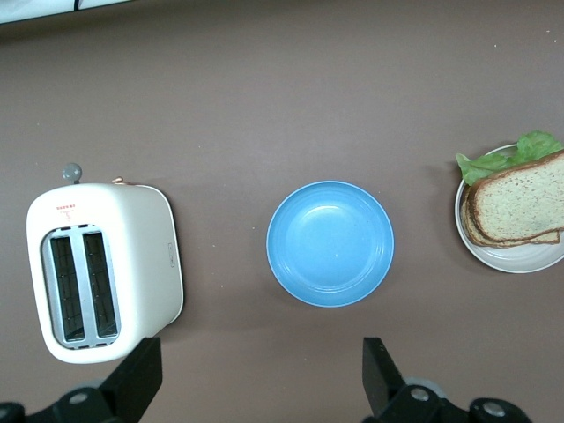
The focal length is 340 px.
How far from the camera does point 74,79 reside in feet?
1.864

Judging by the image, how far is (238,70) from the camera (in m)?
0.555

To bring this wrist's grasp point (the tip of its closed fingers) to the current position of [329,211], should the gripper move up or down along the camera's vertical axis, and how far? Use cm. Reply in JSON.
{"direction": "up", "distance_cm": 6.7}

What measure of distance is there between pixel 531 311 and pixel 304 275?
0.372m

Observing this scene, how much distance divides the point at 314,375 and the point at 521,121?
0.531 metres

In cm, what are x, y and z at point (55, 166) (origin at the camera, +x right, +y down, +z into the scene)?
(-39.1, -8.2, 57.6)

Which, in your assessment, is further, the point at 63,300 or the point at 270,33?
the point at 270,33

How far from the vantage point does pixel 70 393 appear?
0.104 m

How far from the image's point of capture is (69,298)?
43.8 cm

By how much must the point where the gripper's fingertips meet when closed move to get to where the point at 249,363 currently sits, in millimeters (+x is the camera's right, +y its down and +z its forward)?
(-49, 187, 407)

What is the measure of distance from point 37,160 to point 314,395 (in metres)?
0.614

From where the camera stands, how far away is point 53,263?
41.4cm

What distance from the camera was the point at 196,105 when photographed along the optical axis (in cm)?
56.0

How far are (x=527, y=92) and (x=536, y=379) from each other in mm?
461

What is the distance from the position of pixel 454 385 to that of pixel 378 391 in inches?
21.37

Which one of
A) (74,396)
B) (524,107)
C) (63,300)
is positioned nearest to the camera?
(74,396)

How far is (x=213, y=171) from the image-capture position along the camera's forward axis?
563 mm

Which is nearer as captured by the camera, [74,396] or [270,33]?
[74,396]

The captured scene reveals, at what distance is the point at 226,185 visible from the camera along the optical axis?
0.563 metres

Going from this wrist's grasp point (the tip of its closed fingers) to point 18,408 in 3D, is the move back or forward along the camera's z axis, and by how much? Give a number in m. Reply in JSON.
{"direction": "back", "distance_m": 0.066}

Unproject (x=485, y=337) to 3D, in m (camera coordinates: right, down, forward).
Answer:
(0.326, 0.200, 0.551)

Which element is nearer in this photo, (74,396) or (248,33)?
(74,396)

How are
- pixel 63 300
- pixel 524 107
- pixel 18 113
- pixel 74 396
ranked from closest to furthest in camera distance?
pixel 74 396 → pixel 63 300 → pixel 524 107 → pixel 18 113

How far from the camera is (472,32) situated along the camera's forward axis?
53.6cm

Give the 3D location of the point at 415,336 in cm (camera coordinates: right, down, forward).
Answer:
(21.4, 19.8, 55.6)

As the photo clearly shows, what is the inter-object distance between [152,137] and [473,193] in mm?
511

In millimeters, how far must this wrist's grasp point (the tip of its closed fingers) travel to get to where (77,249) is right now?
347
